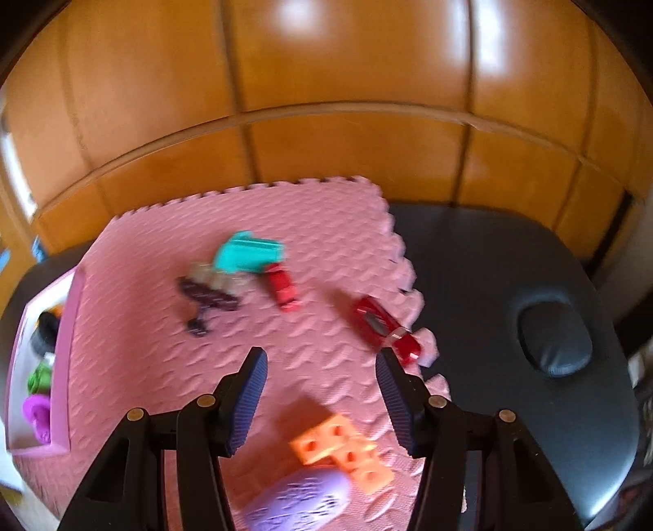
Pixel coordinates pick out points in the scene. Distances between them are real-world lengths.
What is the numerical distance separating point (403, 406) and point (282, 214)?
1.051 feet

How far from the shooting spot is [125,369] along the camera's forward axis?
19.5cm

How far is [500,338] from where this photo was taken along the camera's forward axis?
0.739 feet

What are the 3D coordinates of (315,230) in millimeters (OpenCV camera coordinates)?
(-7, -70, 319)

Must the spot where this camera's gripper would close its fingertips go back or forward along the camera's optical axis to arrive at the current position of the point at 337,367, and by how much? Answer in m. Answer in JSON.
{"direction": "forward", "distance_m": 0.069}

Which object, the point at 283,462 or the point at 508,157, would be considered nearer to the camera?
the point at 283,462

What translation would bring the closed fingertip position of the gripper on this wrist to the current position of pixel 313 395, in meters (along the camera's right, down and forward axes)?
(-0.008, 0.050, 0.054)

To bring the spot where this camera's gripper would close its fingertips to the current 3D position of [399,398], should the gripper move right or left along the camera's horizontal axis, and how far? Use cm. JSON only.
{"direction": "right", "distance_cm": 2.7}

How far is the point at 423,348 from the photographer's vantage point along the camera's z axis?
20.3 cm

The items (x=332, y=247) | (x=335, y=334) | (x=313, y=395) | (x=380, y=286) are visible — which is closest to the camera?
(x=313, y=395)

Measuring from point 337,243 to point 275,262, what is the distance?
85 mm

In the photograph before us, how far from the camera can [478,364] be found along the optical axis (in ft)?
0.677

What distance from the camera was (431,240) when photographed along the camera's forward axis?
1.054ft

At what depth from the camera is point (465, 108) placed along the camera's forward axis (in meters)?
0.300

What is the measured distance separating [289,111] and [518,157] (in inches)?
17.81

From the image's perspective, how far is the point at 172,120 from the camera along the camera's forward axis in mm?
311

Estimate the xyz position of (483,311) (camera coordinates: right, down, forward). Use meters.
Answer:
(0.189, 0.031, 0.249)

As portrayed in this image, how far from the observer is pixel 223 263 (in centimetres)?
24.7

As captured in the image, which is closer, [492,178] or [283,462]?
[283,462]

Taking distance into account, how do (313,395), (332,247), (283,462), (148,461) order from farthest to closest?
(332,247) → (313,395) → (283,462) → (148,461)

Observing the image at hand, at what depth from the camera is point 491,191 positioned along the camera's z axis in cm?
41.1

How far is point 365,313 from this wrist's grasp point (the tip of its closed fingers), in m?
0.085

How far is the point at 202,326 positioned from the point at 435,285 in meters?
0.248

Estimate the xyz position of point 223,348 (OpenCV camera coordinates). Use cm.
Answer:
(-9.0, 5.8, 21.5)

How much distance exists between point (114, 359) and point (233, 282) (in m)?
0.177

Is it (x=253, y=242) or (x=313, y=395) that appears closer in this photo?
(x=313, y=395)

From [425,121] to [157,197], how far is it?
53.8 cm
